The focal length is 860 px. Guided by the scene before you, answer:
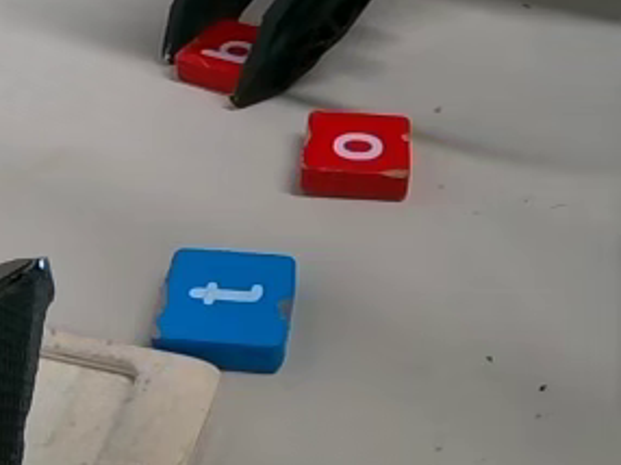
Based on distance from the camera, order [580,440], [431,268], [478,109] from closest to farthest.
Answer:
[580,440]
[431,268]
[478,109]

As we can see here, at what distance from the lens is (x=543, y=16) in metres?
0.328

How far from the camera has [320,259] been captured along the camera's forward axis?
0.739 ft

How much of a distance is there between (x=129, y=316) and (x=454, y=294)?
81 millimetres

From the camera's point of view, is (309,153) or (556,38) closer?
(309,153)

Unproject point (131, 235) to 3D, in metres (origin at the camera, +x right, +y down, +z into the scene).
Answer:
(-0.048, 0.001, 0.230)

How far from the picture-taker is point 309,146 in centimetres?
24.8

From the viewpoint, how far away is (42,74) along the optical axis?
29.3cm

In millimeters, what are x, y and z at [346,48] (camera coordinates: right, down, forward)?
(13, -66, 308)

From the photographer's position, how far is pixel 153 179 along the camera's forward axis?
0.249m

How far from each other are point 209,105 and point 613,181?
127mm

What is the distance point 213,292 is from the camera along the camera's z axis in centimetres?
20.3

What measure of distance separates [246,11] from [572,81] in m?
0.124

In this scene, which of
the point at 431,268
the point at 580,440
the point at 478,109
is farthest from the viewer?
the point at 478,109

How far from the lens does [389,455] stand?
17.9cm

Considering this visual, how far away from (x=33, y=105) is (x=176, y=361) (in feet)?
0.422

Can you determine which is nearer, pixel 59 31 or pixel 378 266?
pixel 378 266

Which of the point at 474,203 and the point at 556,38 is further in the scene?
the point at 556,38

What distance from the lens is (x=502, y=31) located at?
31.9 cm

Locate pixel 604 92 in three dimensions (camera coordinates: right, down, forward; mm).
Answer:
(98, -47, 288)

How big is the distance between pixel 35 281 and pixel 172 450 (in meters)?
0.086

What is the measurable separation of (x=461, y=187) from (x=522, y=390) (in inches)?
2.90

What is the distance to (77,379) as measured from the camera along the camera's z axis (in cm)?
18.9
